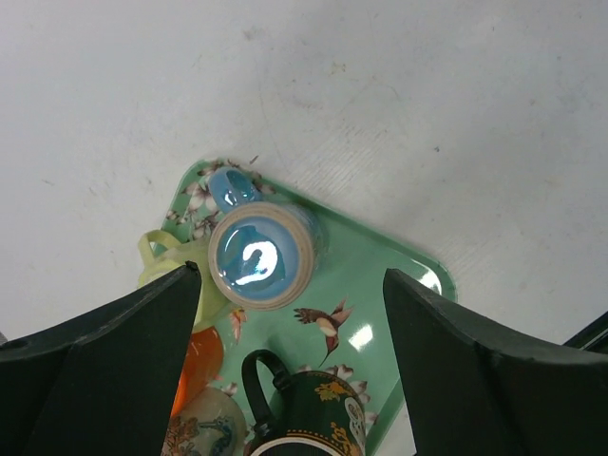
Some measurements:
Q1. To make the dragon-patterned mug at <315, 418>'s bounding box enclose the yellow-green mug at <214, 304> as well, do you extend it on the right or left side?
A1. Left.

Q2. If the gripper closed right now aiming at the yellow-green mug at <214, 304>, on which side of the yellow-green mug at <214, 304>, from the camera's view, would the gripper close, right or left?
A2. Right.

